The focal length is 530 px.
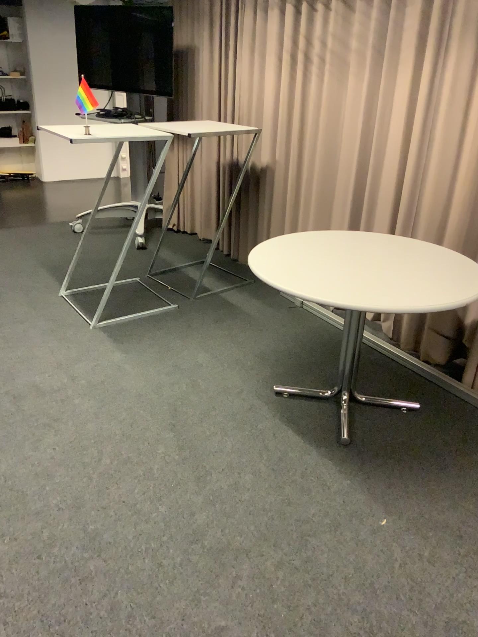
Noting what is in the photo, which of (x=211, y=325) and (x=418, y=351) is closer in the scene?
(x=418, y=351)

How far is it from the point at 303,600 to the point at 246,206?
121 inches

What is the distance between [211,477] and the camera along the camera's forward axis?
81.3 inches

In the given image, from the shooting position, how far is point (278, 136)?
3.64m

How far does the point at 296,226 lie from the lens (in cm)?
367

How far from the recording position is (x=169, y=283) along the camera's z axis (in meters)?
3.89

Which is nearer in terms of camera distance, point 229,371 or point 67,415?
point 67,415

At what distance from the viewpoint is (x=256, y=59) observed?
3688 millimetres

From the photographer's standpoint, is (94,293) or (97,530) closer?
(97,530)

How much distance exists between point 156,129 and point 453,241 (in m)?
1.87

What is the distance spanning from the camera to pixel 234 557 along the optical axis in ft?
5.67

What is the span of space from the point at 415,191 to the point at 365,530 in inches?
69.3

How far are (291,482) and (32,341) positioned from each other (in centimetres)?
176

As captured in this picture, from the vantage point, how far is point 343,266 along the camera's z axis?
221 cm

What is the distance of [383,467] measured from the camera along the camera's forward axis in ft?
7.04

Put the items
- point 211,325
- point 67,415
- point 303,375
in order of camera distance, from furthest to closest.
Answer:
point 211,325, point 303,375, point 67,415

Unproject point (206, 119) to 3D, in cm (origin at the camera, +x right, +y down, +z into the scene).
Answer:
(-26, -161, 441)

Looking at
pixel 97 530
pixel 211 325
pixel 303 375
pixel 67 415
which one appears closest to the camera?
pixel 97 530

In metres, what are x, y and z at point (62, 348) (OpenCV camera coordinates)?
(-0.99, 0.21, 2.96)

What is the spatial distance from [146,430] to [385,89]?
213cm

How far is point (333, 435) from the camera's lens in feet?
7.70

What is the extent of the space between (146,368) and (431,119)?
1918 mm

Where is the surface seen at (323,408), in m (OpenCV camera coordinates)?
(0.41, 0.46, 2.54)
